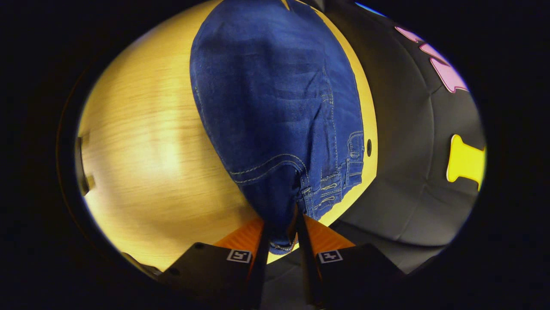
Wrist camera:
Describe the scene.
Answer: A fisheye view shows a folded pair of blue denim jeans lying on a light wood-grain surface, with two gripper fingers reaching in from the bottom and closing near the fabric. The fingers have orange parts and black-and-white square markers. To the right is a dark surface with a yellow shape and some pink shapes on it.
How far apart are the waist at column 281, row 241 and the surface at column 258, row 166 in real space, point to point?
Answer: 91mm
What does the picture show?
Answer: A gripper with orange and black parts is at the edge of some blue denim jeans on a wood-grain surface.
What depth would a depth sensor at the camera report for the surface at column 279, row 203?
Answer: 127mm
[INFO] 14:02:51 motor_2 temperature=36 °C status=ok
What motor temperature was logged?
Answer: 36 °C
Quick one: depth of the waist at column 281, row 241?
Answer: 117mm
